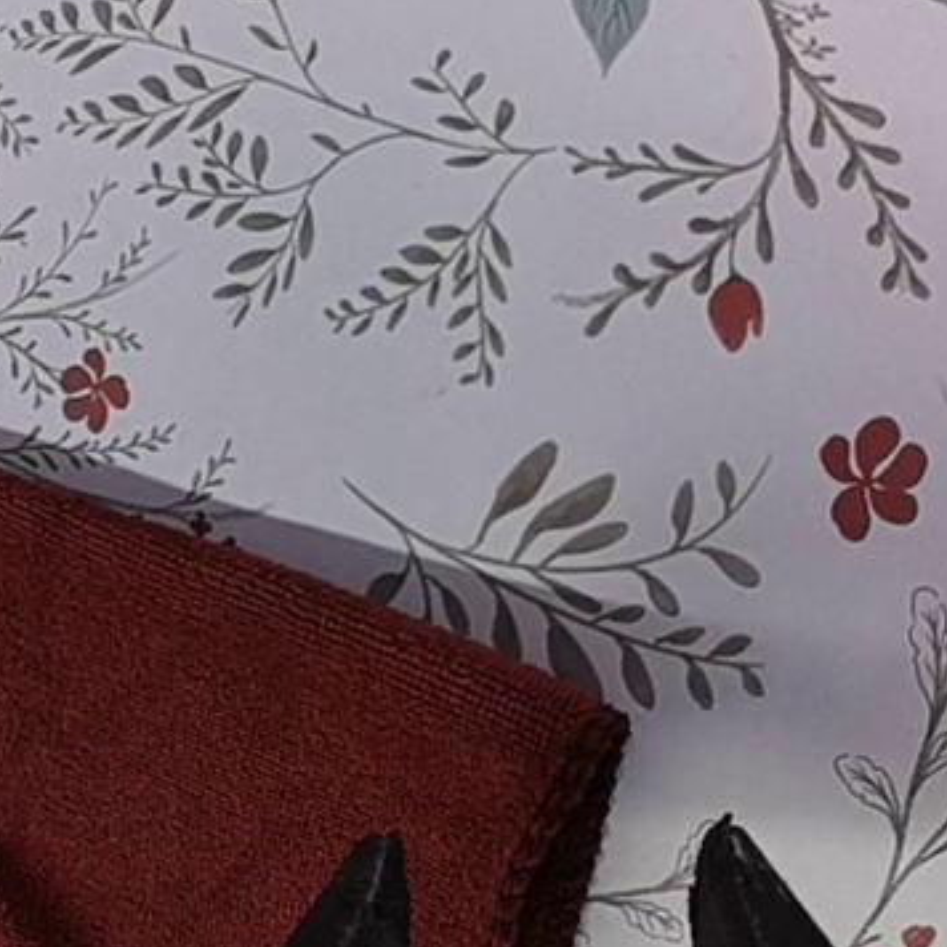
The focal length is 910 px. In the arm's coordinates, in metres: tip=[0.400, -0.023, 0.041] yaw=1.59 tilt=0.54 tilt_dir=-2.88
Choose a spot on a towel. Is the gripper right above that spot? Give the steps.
Towel: at (41, 756)
Where the gripper would land: (576, 799)
Gap right in the image ≈ -0.095 m
Gap up in the image ≈ -0.003 m
Image right, in the arm's axes = (cos(yaw), sin(yaw)) = (cos(1.59), sin(1.59)) = (-0.019, 1.000)
Image up, in the arm's axes = (-sin(yaw), cos(yaw)) = (-1.000, -0.019)
Move = gap right · image right + gap up · image up = -0.095 · (-0.019, 1.000) + (-0.003) · (-1.000, -0.019) = (0.005, -0.095) m
Target = tip + move = (0.400, -0.023) + (0.005, -0.095) = (0.405, -0.118) m
Length of the move = √(0.005² + (-0.095)²) = 0.095 m
Lined up (within 0.02 m)? 0.095 ≥ 0.02, so no
